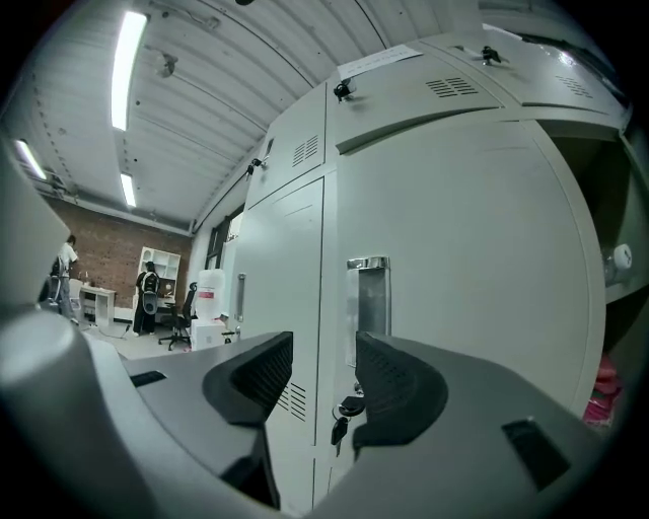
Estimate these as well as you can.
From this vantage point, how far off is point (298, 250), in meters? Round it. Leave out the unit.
0.23
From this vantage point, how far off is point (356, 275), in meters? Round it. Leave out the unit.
0.15
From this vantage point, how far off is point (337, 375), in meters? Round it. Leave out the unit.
0.15
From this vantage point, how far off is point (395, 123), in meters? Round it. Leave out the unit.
0.16
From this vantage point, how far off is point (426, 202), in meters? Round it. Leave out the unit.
0.13
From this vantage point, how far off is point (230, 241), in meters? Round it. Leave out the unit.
2.54
